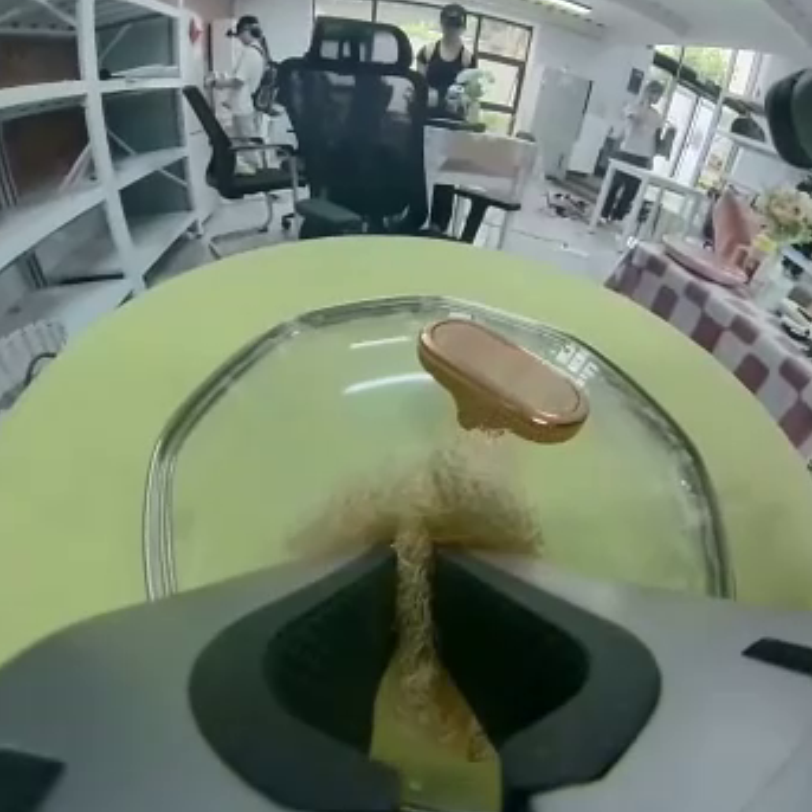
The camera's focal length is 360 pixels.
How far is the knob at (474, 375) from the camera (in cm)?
13.6
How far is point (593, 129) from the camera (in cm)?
464.9
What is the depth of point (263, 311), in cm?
26.9
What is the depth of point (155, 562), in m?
0.122
